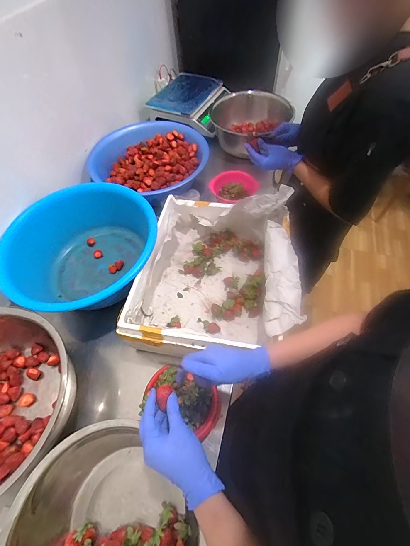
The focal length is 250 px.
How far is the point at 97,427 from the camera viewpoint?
17.78 inches

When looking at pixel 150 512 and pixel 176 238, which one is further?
pixel 176 238

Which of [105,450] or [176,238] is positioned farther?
[176,238]

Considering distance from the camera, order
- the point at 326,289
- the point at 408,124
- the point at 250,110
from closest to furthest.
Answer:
1. the point at 408,124
2. the point at 250,110
3. the point at 326,289

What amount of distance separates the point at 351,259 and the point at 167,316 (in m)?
1.372

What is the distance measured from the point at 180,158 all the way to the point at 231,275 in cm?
48.1

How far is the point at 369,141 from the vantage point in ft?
1.825

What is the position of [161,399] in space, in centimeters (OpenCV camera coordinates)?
(-6.7, 19.8, 39.1)

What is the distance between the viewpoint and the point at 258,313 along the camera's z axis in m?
0.658

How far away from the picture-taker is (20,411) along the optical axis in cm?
58.5

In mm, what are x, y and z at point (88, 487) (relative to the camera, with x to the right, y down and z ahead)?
(-232, 427, 502)

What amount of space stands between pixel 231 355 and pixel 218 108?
3.470 feet

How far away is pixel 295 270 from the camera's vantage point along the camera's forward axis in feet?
1.854

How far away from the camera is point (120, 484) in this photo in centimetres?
50.0

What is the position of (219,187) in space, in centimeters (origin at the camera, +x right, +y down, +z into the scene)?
(5.2, -30.2, 89.7)

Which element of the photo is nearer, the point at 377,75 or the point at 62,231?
the point at 377,75

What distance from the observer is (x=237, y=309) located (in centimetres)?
65.1

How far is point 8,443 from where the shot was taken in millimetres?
533

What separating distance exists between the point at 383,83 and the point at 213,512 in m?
0.755

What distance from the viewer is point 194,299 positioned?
0.692 metres

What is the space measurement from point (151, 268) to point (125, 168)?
47.5 cm

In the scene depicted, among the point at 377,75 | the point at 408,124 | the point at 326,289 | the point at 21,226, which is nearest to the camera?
the point at 377,75

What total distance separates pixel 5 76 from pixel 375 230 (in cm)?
193.4
